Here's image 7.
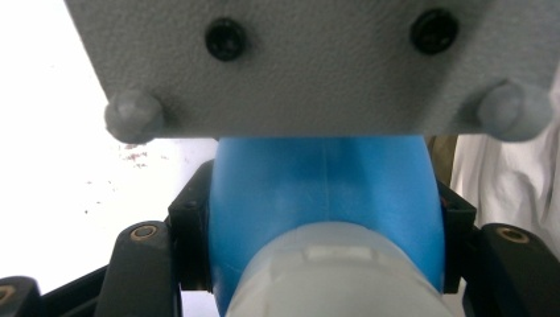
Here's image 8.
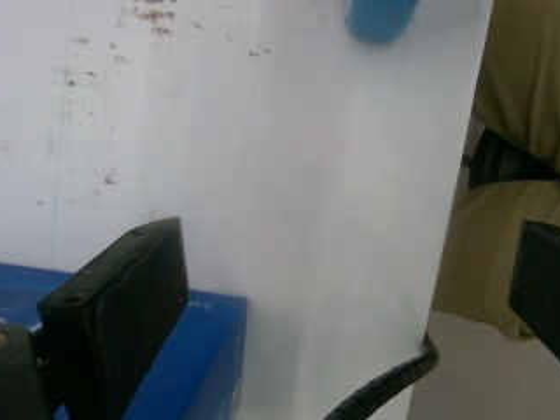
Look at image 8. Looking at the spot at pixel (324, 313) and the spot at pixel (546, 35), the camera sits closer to the spot at pixel (324, 313).
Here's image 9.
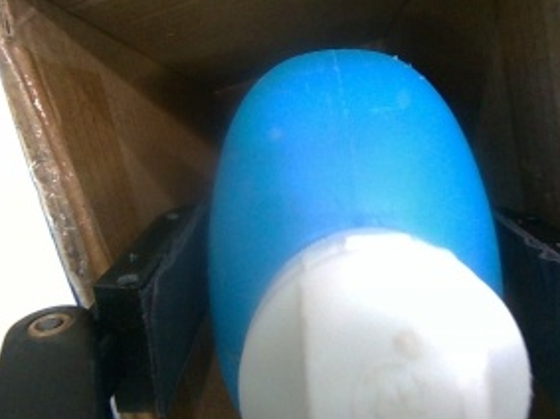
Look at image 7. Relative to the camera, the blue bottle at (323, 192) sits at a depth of 6.8 centimeters.
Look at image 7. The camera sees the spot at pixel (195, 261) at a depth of 7.7 centimeters.
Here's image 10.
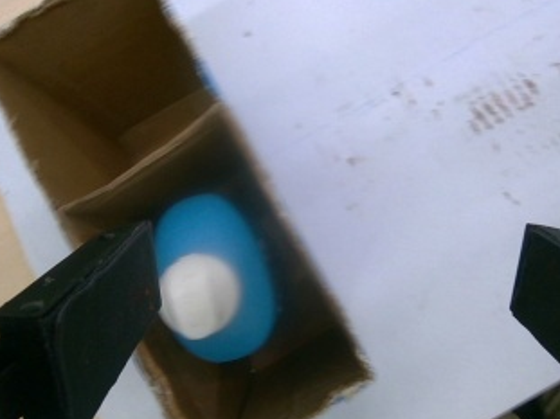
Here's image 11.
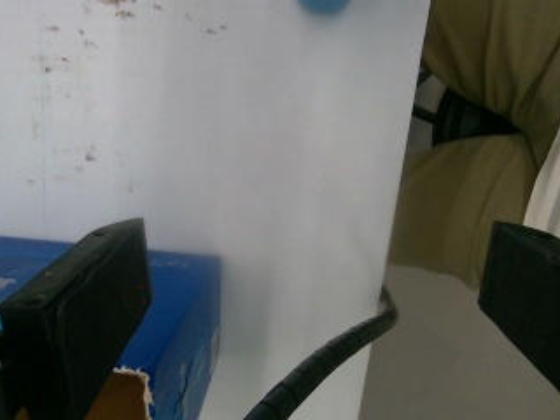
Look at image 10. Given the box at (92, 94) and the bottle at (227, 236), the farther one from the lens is the box.
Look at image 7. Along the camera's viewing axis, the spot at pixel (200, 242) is 7.6 centimeters out.
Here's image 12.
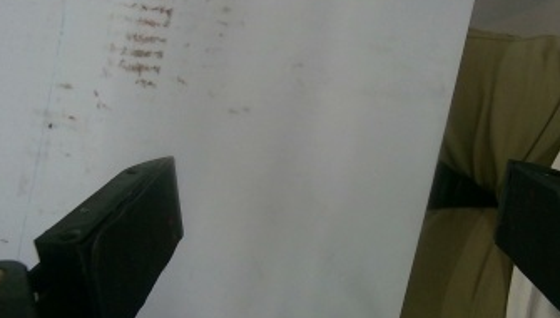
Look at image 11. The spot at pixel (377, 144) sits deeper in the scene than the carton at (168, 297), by 5.4 centimeters.
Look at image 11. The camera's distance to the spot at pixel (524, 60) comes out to 37.8 centimeters.
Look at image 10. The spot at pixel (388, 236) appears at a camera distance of 34.3 centimeters.
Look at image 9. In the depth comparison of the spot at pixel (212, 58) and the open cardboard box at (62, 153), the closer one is the open cardboard box at (62, 153).
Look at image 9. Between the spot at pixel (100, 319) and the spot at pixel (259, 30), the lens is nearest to the spot at pixel (100, 319).
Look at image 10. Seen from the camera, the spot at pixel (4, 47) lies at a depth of 21.7 centimeters.
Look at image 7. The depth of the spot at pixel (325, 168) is 6.9 centimeters.
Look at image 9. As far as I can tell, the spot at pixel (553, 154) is 8.3 centimeters from the camera.
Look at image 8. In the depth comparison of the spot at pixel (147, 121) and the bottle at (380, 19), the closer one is the bottle at (380, 19).
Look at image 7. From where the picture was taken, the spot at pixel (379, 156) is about 7.2 centimeters away.
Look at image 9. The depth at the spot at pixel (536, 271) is 7.1 centimeters.
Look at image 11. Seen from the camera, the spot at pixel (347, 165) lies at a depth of 30.4 centimeters.
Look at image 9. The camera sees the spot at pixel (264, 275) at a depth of 7.5 centimeters.
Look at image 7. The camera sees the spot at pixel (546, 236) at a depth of 32.6 centimeters.
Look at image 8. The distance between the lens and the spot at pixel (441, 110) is 26.1 centimeters.
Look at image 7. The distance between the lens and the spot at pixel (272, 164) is 7.1 centimeters.
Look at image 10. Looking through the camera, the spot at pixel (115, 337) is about 7.8 centimeters away.
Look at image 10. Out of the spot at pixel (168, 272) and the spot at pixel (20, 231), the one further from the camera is the spot at pixel (20, 231).
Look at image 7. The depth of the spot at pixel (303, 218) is 6.7 centimeters.
